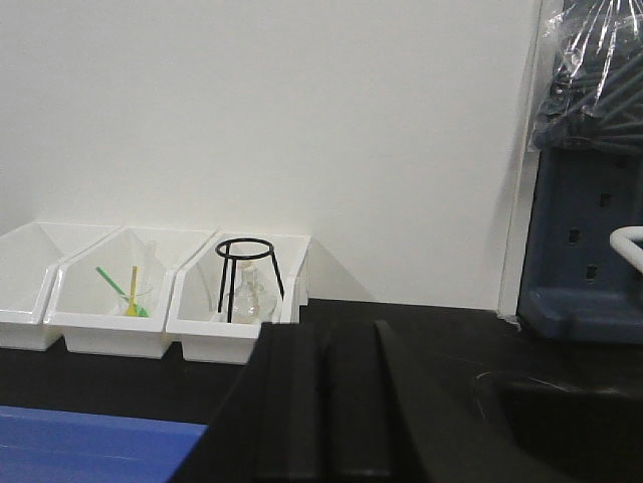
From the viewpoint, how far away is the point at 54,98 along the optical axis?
782 mm

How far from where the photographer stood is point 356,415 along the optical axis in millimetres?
82

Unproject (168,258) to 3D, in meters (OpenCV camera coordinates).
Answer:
(-0.251, 0.053, 0.834)

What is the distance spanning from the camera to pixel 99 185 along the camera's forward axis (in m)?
0.820

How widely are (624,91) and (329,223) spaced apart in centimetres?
44.0

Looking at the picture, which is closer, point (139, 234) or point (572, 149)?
point (572, 149)

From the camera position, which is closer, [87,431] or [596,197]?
[87,431]

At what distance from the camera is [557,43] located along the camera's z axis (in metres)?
0.648

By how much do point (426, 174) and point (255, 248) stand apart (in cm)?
28.4

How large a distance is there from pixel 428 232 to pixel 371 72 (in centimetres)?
26.3

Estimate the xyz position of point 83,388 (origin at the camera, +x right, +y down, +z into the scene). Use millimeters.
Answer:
(-278, 193, 595)

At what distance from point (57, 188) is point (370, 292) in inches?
21.50

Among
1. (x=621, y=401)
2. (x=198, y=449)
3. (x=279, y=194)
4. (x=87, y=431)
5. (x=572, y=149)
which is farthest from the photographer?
(x=279, y=194)

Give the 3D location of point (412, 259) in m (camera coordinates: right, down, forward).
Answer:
(0.153, 0.053, 0.808)

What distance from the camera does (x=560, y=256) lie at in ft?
2.464

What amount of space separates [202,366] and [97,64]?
48.0cm

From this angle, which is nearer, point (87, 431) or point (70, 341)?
point (87, 431)

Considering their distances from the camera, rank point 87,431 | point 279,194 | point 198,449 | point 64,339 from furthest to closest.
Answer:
1. point 279,194
2. point 64,339
3. point 87,431
4. point 198,449

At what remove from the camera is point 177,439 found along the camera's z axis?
0.478 m

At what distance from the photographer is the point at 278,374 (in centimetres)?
9.1

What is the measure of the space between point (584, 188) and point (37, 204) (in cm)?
86.2

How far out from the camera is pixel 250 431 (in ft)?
0.252

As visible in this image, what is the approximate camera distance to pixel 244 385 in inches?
3.52
